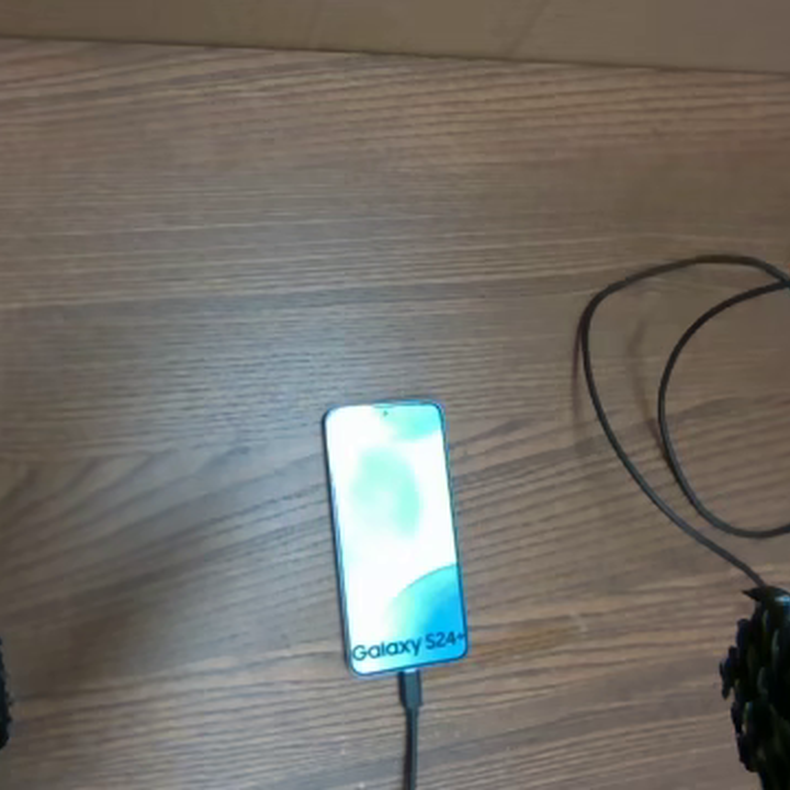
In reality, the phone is 75 mm wide.
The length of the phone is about 158 mm.
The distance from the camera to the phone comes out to 436 mm.
